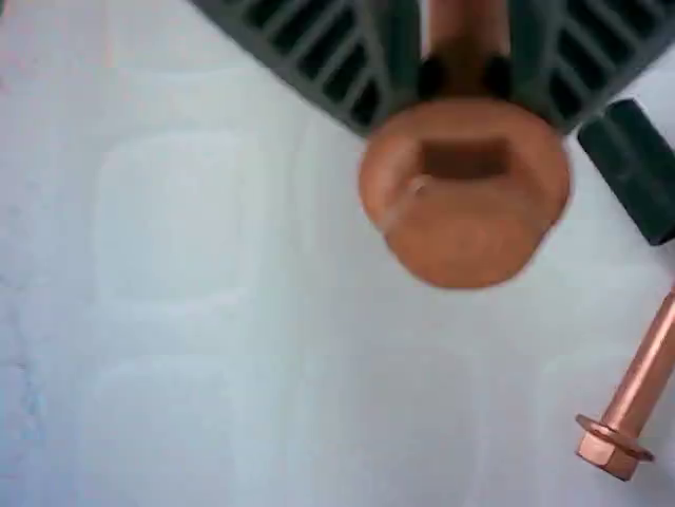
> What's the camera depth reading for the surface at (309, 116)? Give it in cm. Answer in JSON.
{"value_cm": 26.6}
